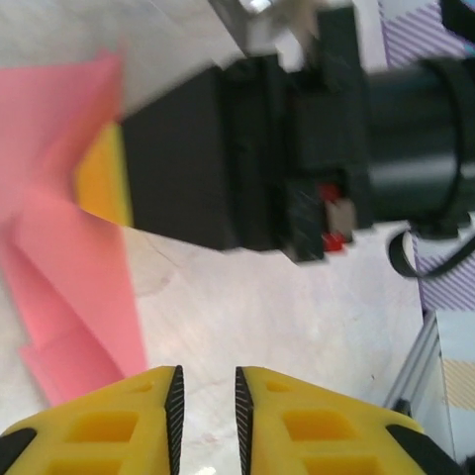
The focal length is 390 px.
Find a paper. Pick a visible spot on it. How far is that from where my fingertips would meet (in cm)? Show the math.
Where the fingertips would meet: pixel (209, 385), depth: about 9.3 cm
Paper: pixel (19, 126), depth: about 14.1 cm
Forward = object depth - fingertip depth = 14.1 - 9.3 = 4.8 cm
Right of the fingertips: about -6.9 cm
Down from the fingertips: about -7.6 cm
Total distance = sqrt(forward^2 + right^2 + down^2) = sqrt(4.8^2 + (-6.9)^2 + (-7.6)^2) = 11.3 cm
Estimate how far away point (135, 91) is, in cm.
18.2
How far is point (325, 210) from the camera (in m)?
0.106
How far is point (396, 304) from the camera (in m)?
0.465
